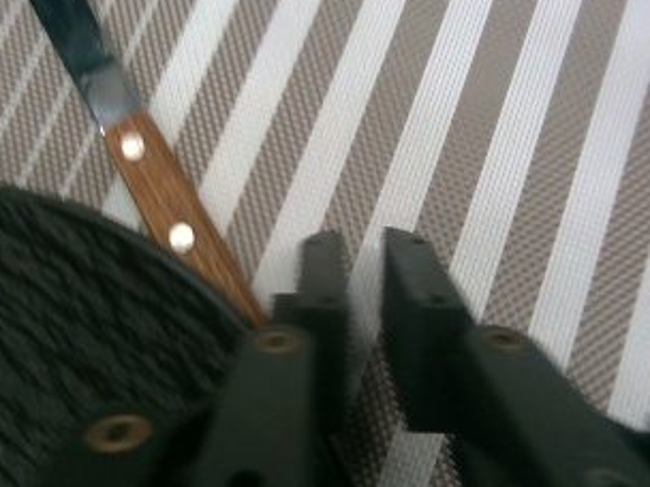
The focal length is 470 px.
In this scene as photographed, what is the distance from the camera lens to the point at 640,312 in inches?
4.56

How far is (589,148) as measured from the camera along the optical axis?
12.3 centimetres

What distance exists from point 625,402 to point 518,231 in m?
0.048

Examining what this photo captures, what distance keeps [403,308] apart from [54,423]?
0.275 feet

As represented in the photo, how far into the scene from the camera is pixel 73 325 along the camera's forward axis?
102 millimetres

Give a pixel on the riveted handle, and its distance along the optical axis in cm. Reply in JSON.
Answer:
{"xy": [169, 214], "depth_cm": 11.1}

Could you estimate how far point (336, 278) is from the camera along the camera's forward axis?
3.22 inches

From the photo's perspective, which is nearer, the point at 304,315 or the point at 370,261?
the point at 304,315

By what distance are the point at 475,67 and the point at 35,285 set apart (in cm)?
12.3

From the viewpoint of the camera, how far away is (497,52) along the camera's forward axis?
12.7cm

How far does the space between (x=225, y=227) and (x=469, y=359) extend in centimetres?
7.5

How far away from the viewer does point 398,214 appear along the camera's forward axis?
12.1 centimetres

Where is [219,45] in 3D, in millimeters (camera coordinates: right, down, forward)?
(-30, -56, 130)

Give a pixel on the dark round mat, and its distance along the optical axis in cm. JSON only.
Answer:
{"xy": [16, 306], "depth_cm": 10.3}

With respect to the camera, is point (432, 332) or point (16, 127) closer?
point (432, 332)

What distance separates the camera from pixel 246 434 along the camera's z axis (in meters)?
0.052

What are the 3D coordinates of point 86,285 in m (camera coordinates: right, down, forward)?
(-0.052, 0.009, 0.100)

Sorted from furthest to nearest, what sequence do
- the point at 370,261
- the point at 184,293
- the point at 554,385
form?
the point at 370,261
the point at 184,293
the point at 554,385

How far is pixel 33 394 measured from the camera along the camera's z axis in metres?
0.104
